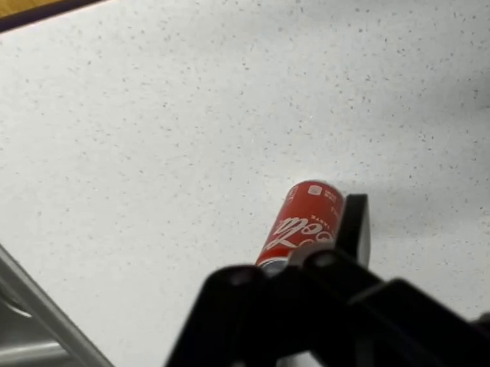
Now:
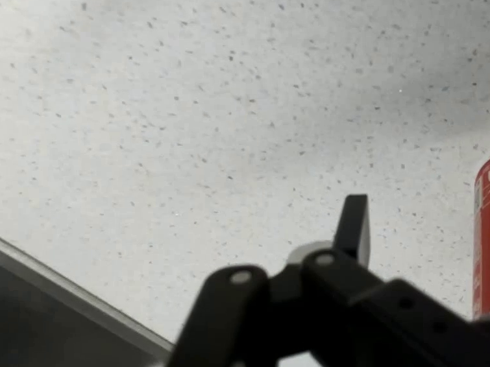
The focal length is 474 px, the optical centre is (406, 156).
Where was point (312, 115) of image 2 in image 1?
[202, 144]
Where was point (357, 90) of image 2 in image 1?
[229, 136]
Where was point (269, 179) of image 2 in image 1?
[166, 177]
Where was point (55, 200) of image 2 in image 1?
[9, 166]
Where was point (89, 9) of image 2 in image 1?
[91, 64]
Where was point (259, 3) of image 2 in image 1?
[187, 84]
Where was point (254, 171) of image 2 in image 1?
[158, 170]
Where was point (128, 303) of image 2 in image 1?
[27, 255]
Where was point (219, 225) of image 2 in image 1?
[123, 202]
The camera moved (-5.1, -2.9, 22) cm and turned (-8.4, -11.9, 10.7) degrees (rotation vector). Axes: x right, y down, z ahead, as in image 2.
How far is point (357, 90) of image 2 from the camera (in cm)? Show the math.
Same point in image 1: (229, 136)
Lens distortion: small
Without the rotation = (229, 136) rotated by (8.4, 11.9, -10.7) degrees = (326, 92)
Parallax in x = 326 - 357 = -31 px
Pixels from centre = 326 - 406 = -80 px
Depth = (focal length * move right - pixels from centre * move ahead) / parallax = (474 * (-5.1) - (-80) * 22) / (-31) = (-2417.4 - (-1760)) / (-31) = -657.4 / (-31) = 21.2 cm
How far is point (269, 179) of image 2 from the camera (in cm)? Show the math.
Same point in image 1: (166, 177)
Lens distortion: small
Without the rotation = (166, 177) rotated by (8.4, 11.9, -10.7) degrees = (280, 141)
Parallax in y = 141 - 179 = -38 px
Pixels from centre = 141 - 156 = -15 px
Depth = (focal length * move down - pixels from centre * move ahead) / parallax = (474 * (-2.9) - (-15) * 22) / (-38) = (-1374.6 - (-330)) / (-38) = -1044.6 / (-38) = 27.5 cm
